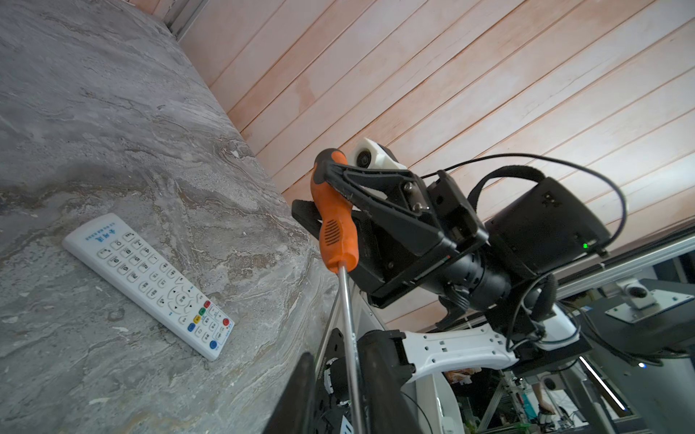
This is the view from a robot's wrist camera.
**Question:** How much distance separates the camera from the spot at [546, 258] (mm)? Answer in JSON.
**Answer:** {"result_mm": 179}

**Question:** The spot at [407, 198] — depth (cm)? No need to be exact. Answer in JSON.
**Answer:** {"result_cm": 17}

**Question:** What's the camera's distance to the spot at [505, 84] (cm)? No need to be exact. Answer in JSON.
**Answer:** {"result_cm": 53}

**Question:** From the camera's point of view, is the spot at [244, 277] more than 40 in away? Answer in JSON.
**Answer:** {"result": false}

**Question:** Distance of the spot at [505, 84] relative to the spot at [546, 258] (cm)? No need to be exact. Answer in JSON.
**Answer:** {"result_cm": 51}

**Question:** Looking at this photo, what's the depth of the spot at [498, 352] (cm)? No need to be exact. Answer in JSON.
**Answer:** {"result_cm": 39}

